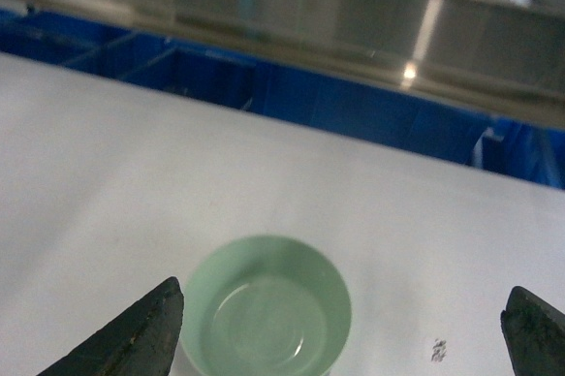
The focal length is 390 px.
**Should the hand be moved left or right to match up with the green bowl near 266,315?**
Left.

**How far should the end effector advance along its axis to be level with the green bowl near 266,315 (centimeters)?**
~15.3 cm.

